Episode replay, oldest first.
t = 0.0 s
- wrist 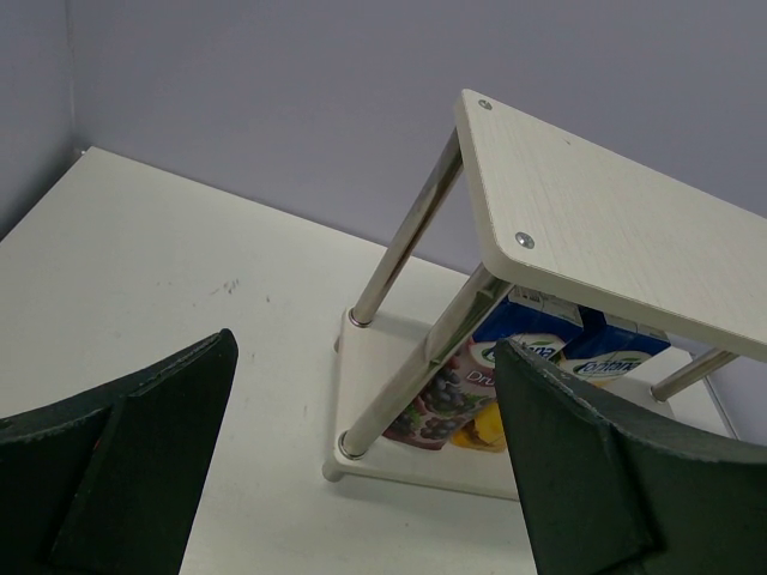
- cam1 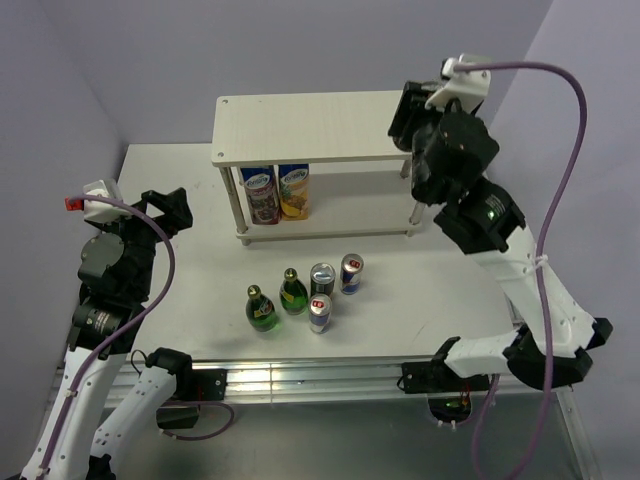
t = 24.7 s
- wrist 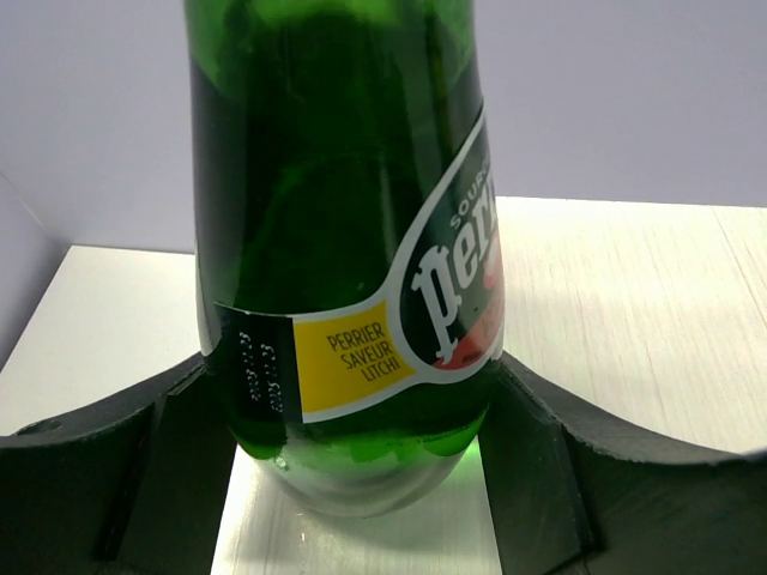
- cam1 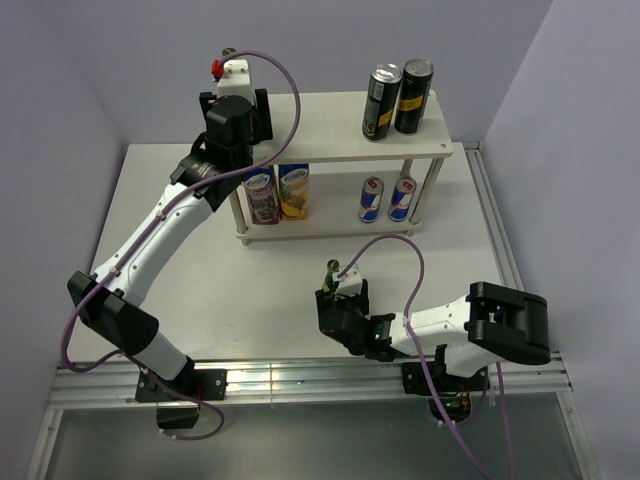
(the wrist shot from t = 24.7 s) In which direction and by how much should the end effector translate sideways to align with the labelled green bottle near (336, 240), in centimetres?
0.2 centimeters left, approximately.
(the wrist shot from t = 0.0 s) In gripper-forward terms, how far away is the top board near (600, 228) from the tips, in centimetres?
Estimated 14.9 centimeters.
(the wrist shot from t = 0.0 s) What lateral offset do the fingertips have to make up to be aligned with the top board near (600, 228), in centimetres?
That's 14.9 centimeters right.
